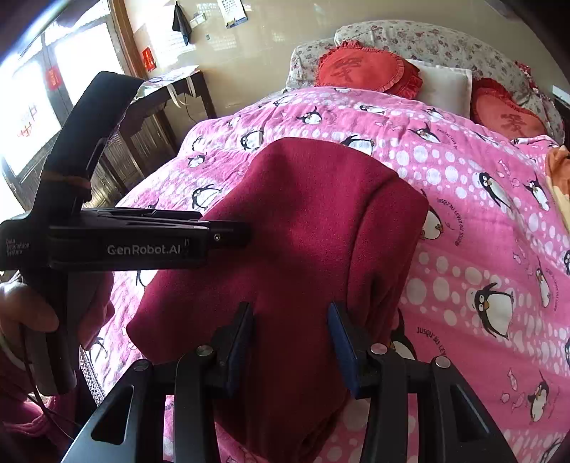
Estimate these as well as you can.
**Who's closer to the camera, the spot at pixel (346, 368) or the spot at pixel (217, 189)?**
The spot at pixel (346, 368).

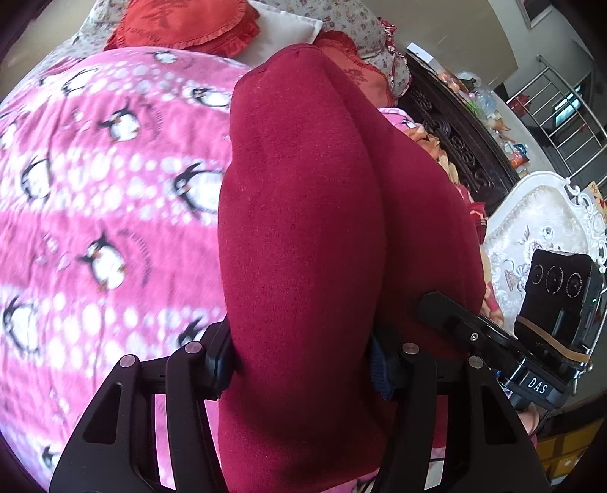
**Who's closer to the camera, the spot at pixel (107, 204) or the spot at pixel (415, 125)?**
The spot at pixel (107, 204).

